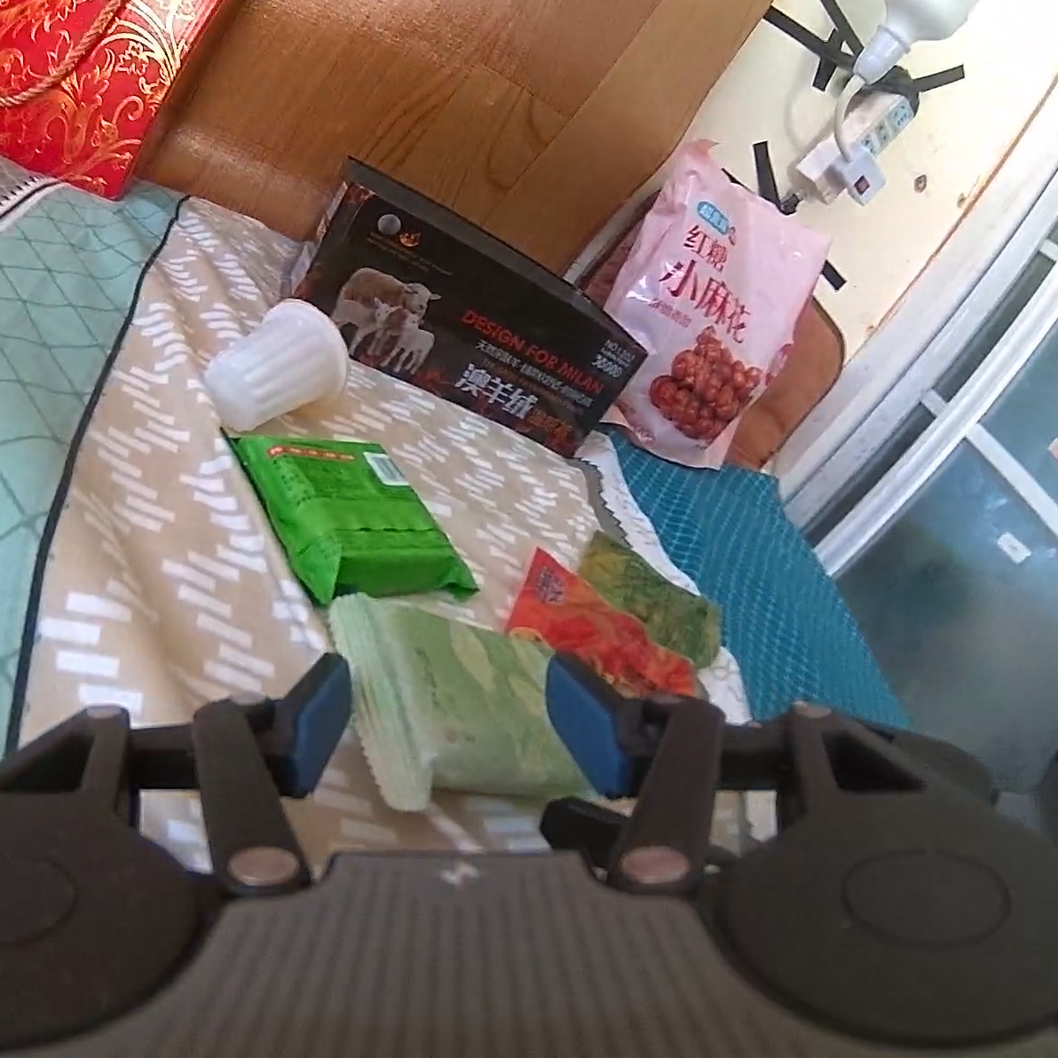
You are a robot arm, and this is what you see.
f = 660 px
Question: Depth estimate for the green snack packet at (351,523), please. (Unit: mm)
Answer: 202 mm.

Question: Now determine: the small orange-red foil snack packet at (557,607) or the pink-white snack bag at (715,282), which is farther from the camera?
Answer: The pink-white snack bag.

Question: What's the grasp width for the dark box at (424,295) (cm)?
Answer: 8.9 cm.

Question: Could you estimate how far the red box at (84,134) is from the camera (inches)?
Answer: 11.6 in.

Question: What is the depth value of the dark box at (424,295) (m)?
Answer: 0.320 m.

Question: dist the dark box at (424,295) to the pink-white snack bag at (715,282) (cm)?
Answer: 24.3 cm.

